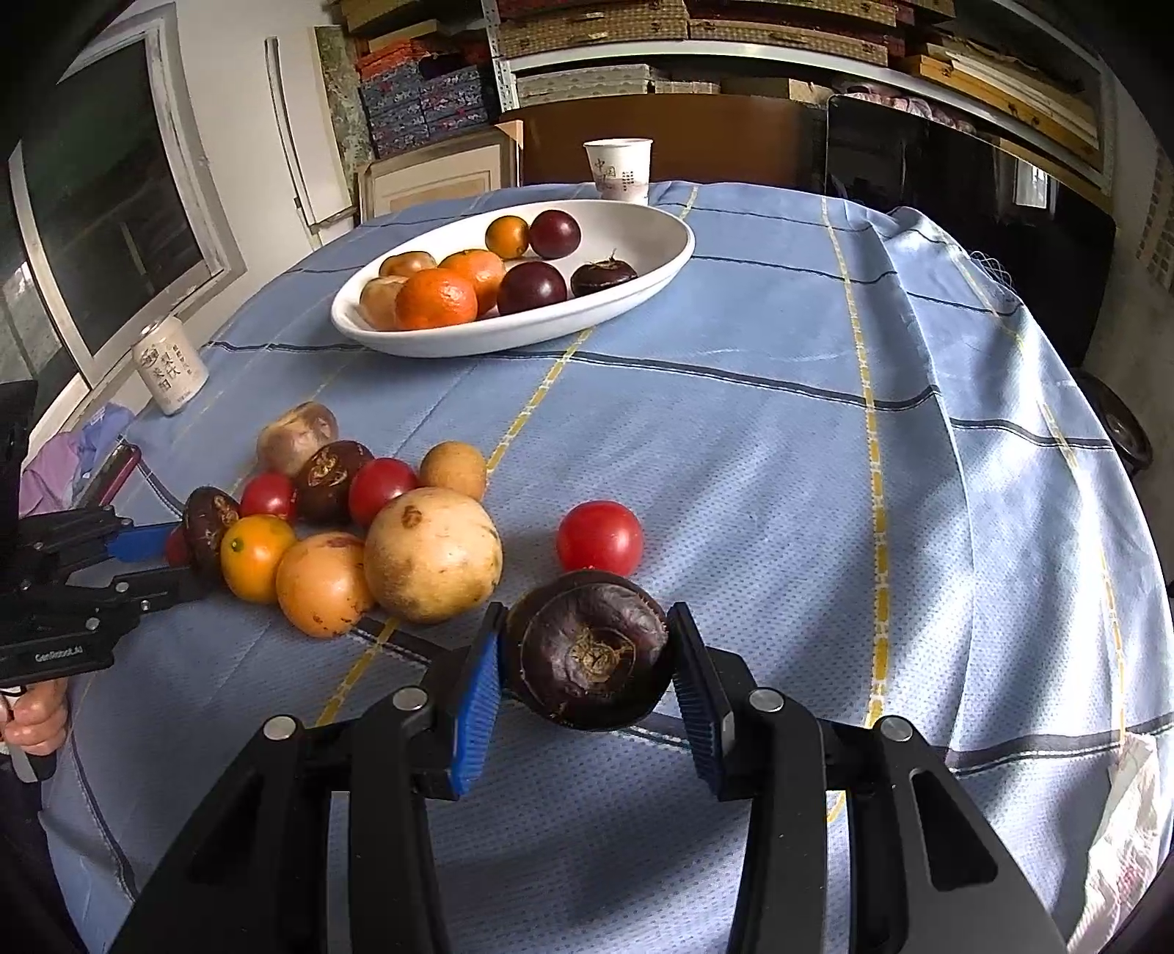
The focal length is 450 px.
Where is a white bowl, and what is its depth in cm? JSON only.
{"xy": [646, 236], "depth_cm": 30.1}
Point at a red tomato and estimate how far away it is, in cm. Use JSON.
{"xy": [601, 534], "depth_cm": 13.5}
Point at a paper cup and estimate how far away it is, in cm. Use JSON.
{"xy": [621, 164], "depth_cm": 37.1}
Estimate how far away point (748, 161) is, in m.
0.89
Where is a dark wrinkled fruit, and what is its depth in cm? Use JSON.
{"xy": [585, 643], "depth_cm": 10.1}
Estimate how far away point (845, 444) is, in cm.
17.3
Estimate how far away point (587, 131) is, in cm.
96.3
